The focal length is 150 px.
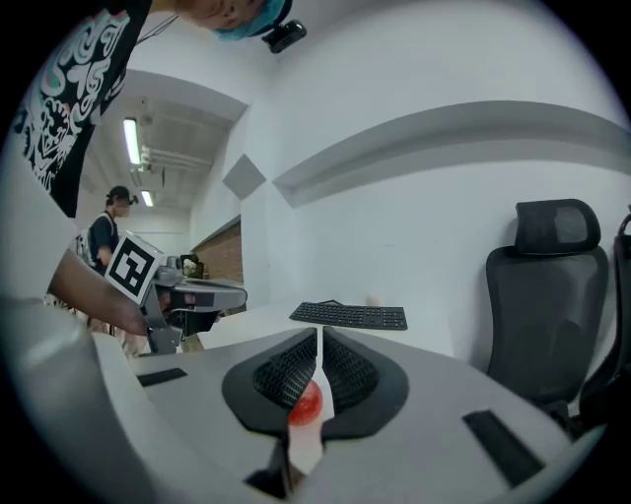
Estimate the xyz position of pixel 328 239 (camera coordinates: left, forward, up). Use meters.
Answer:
(-0.060, 0.790, 0.070)

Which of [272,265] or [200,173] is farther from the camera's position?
[200,173]

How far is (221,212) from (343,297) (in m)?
1.810

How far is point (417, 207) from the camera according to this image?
0.507 m

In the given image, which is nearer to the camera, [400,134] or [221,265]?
[400,134]

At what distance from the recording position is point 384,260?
1.985 feet

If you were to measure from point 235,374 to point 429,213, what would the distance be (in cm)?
66.3

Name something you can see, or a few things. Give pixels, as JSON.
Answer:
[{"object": "apple", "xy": [306, 399]}]

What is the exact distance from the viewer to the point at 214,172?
82.33 inches

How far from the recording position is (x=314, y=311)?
1.992 feet

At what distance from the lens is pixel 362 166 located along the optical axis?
0.644m

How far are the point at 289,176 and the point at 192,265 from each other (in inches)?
57.41

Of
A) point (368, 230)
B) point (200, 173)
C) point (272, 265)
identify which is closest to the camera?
point (368, 230)

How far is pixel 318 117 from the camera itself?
1.956 feet

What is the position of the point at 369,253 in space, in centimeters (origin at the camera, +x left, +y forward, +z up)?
(-23.2, 64.7, -0.3)

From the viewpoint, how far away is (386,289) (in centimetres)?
59.7

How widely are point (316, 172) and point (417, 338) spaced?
2.904 feet

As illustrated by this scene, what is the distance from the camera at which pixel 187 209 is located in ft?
13.182
